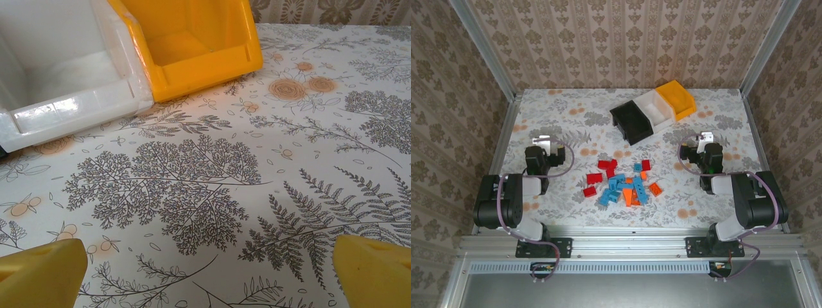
Input: Gripper-frame vertical error to the white bin at (x=65, y=96)?
Output: up by 2.9 cm
Input: Can you see if the white bin at (x=65, y=96) is left of the fingertips?
Output: yes
Input: If the gripper moves 5 cm in the direction it points, is it still short of the white bin at (x=65, y=96), or not?
Output: yes
